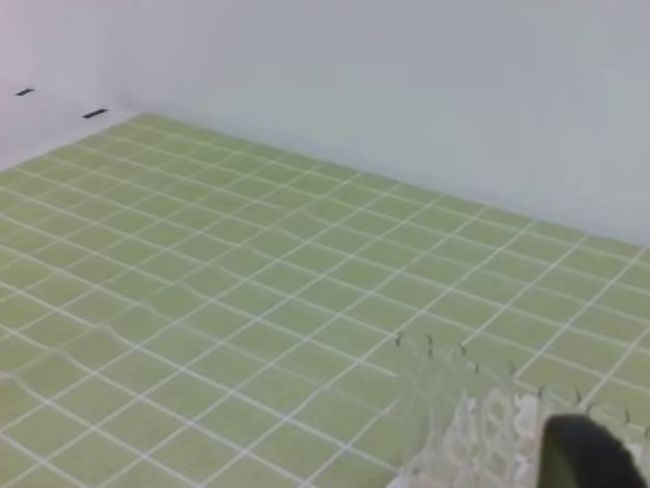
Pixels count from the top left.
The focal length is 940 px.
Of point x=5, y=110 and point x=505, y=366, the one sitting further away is point x=5, y=110.
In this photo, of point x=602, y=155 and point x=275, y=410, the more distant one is point x=602, y=155.
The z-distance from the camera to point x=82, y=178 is 94.0 centimetres.
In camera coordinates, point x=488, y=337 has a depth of 65.9 centimetres.
